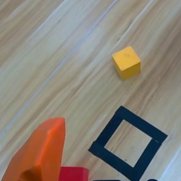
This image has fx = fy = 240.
The tape square at x=106, y=128 measures 10.1 cm across.
Measured across, the yellow cube at x=126, y=61 comes to 4.7 cm.
